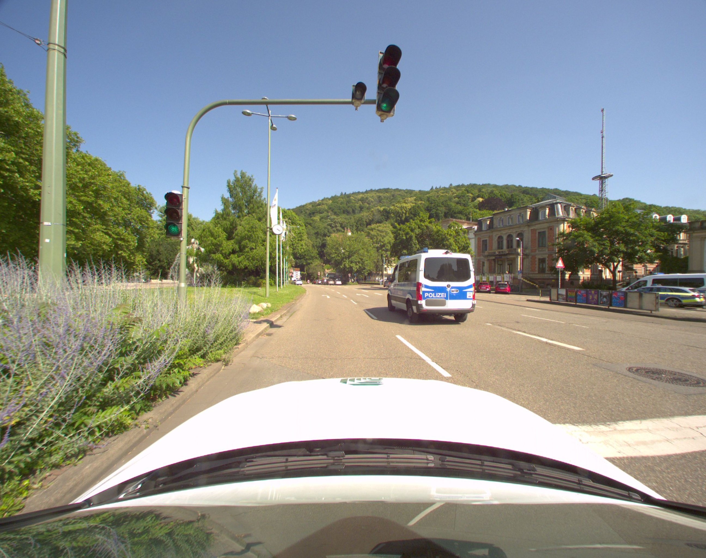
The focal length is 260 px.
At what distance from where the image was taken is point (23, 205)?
71.0 ft

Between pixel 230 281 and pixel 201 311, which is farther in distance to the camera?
pixel 230 281

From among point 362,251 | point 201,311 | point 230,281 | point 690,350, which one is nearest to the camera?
point 201,311

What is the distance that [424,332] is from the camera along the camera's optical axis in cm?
747

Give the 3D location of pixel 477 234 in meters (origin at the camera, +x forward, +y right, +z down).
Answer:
(51.67, 23.48, -8.31)

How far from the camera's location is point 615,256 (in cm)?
2779

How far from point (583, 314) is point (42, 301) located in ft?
59.7

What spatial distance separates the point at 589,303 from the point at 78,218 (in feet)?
128

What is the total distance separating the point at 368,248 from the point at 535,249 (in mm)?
41679

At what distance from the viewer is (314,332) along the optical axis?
7574 mm

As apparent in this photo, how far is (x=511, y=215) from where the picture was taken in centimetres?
4535

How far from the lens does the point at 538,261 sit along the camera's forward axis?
41601mm

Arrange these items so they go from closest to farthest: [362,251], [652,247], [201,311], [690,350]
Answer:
[201,311]
[690,350]
[652,247]
[362,251]

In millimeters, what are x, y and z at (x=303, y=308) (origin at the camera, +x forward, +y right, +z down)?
(13987, -2897, 1597)

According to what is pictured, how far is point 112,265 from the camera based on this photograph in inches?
206

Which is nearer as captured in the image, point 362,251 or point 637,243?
point 637,243

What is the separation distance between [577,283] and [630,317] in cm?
3419

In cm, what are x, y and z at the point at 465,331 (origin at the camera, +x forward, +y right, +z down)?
(729, 298, 149)

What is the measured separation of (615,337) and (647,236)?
1264 inches

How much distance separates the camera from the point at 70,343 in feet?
7.53

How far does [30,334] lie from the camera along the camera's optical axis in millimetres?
2055

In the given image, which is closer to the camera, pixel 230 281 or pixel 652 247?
pixel 652 247

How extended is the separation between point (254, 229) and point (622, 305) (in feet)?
113
